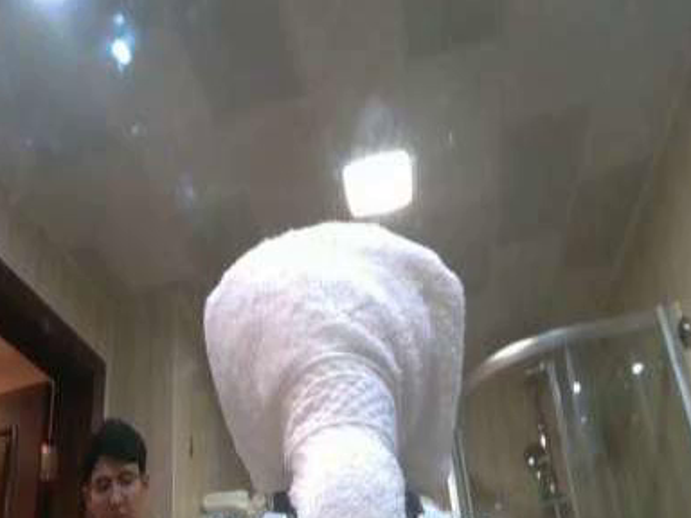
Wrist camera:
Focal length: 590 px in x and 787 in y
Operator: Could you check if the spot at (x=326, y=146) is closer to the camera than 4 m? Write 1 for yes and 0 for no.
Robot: 1
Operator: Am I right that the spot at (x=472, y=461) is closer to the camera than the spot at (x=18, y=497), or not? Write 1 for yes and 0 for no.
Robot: 0
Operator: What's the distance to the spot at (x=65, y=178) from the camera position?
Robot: 1.86 m
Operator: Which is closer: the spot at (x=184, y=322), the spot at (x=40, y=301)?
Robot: the spot at (x=40, y=301)
